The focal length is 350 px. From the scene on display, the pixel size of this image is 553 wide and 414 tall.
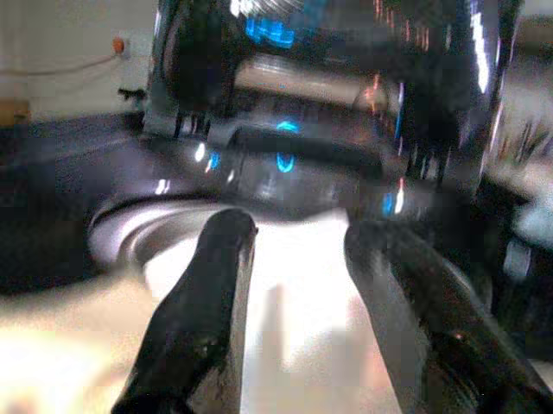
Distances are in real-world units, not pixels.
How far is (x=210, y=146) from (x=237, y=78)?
0.099 meters

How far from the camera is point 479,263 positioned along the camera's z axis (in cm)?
37.5

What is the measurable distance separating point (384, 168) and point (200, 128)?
25.7 centimetres

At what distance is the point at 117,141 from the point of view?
1.510ft

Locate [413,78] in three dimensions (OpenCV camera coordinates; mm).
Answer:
(164, -150, 420)

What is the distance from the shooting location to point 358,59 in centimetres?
42.6

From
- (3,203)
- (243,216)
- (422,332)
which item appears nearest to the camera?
(422,332)

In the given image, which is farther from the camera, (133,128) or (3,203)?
(133,128)

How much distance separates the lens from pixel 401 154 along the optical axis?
1.509 feet

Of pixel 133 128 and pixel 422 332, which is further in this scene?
pixel 133 128

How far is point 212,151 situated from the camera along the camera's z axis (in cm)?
49.6

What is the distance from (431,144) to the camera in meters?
0.444

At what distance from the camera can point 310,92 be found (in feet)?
1.486

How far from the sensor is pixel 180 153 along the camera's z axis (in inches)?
19.65

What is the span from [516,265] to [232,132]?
0.363 metres

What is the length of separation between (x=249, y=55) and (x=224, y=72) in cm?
3.9

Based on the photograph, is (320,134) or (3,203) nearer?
(3,203)

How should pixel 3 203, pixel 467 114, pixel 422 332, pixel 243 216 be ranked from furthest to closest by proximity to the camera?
1. pixel 467 114
2. pixel 3 203
3. pixel 243 216
4. pixel 422 332

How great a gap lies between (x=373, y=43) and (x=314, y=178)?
0.185 meters

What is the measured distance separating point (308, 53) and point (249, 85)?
0.281 feet

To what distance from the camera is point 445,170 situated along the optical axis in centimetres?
45.0

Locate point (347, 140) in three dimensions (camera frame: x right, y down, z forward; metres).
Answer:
(0.095, -0.084, 0.470)

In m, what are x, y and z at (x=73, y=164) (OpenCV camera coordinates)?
(-0.225, -0.043, 0.384)
